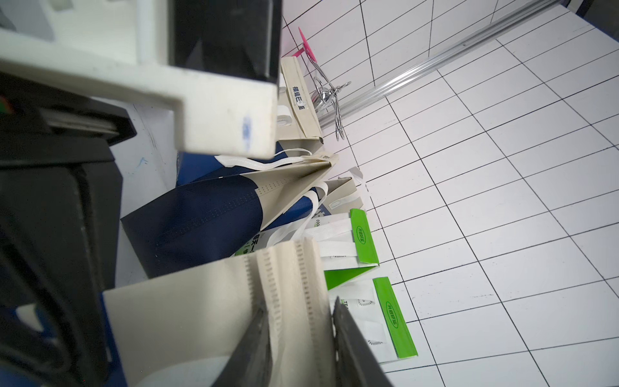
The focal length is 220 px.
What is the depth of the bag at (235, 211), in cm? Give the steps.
Actual size ≈ 7.2 cm
Edge pixels: (225, 176), (245, 241)
Size in the image = sqrt((245 - 225)^2 + (241 - 176)^2) = 68 px
Distance = focal length * actual size / size in the image = 220 * 7.2 / 68 = 23.3 cm
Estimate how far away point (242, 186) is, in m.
0.246
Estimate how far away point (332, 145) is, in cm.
75.2
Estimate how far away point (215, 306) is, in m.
0.092
